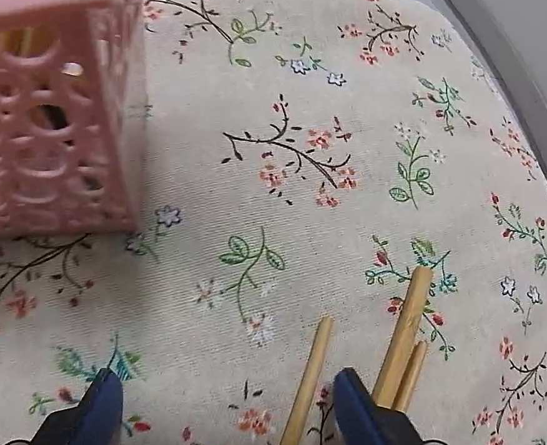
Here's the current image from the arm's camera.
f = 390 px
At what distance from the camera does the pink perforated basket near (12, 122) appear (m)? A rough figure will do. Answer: 0.06 m
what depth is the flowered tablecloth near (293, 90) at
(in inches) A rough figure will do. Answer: 7 in
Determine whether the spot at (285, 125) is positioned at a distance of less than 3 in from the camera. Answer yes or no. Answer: No
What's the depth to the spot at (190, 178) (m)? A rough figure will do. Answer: 0.14 m
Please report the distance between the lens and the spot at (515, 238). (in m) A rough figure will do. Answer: 0.17 m
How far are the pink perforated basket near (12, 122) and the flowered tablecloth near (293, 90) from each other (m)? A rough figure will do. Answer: 0.13 m
